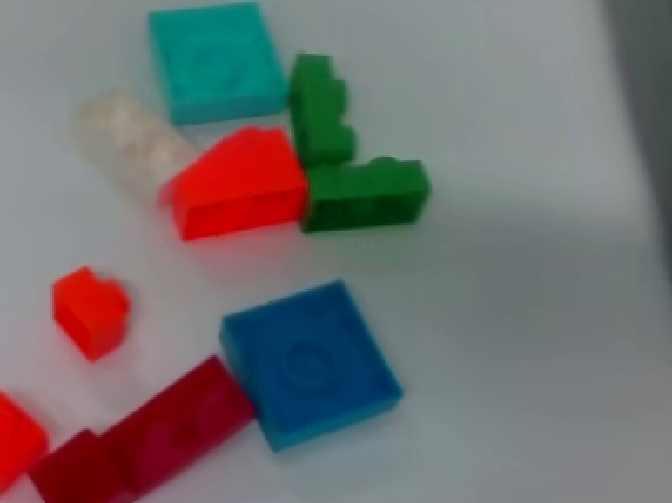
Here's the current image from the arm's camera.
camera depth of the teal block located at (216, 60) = 281 millimetres.
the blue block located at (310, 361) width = 33 millimetres.
